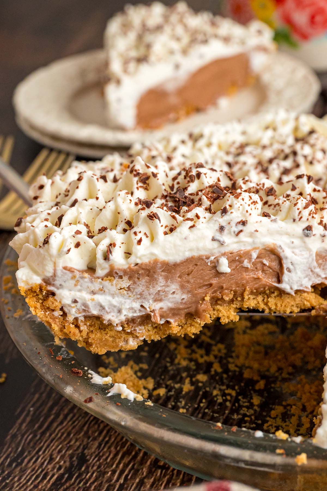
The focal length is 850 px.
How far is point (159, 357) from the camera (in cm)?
38.1
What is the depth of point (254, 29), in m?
0.582
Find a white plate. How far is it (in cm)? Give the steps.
Location: (82, 101)
Endpoints: (15, 108), (317, 91)
Apparent size = sqrt((317 - 15)^2 + (108 - 91)^2) = 302 px
Actual size: about 20.0 cm
Distance = focal length * actual size / apparent size = 850 * 20.0 / 302 = 56.3 cm
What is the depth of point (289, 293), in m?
0.356
